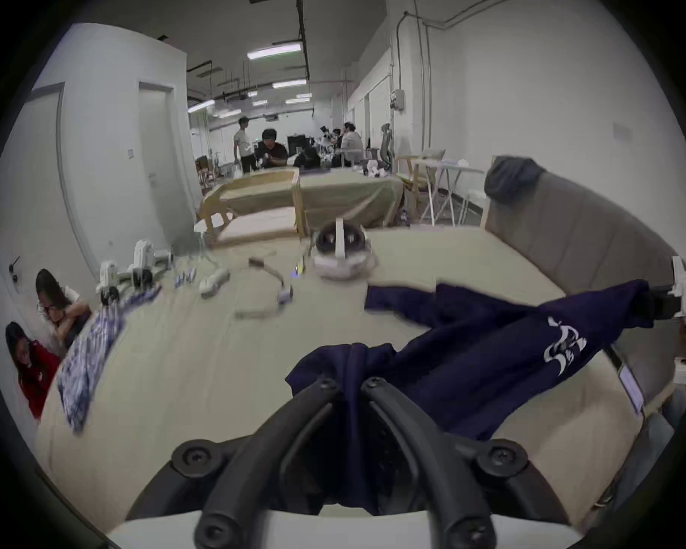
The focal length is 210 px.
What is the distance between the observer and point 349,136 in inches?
146.69

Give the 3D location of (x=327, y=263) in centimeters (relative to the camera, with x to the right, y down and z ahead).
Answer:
(-4.5, -3.1, 61.6)

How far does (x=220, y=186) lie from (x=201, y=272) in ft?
2.440

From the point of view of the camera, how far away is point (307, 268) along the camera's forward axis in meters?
0.675

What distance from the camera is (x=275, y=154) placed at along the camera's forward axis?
2.780 m

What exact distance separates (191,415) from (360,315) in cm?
42.2

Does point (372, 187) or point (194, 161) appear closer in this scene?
point (372, 187)

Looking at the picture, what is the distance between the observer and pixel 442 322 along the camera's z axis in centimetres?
41.7

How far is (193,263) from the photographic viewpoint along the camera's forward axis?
77.3 centimetres

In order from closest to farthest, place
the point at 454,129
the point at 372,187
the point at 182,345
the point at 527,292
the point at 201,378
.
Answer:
the point at 201,378
the point at 182,345
the point at 527,292
the point at 372,187
the point at 454,129

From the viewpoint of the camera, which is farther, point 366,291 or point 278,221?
point 278,221

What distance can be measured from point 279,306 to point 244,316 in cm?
9.6

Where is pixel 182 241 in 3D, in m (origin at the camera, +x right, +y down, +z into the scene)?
(-2.259, -0.488, 2.460)

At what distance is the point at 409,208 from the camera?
2.209m

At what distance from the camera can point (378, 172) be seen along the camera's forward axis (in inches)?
79.84

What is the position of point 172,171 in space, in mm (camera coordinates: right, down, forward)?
(-2442, -1485, 2188)

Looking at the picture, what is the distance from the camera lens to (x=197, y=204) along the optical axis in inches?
114.96

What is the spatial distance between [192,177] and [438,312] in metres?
3.853

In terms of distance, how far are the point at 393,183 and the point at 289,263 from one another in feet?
5.068

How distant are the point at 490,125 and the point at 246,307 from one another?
126.70 inches

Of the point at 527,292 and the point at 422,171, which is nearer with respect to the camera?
the point at 527,292

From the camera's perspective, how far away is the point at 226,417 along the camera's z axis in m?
0.283

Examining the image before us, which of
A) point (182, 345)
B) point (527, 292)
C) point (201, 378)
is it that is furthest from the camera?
point (527, 292)
